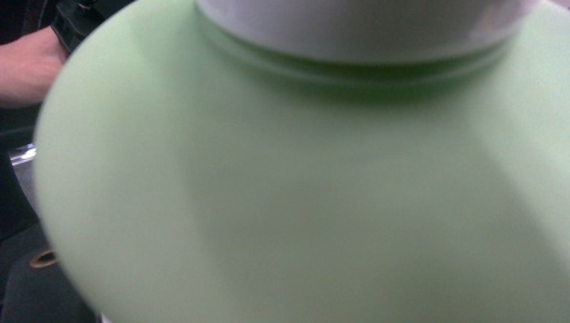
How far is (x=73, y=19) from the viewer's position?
229mm

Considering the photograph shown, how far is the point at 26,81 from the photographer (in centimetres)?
25.4

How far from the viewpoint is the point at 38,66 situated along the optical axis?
25.5 centimetres

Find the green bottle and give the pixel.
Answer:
(303, 202)

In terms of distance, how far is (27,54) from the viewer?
255mm

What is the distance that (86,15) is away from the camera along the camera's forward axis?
234 millimetres

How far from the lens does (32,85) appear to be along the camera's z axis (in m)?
0.256
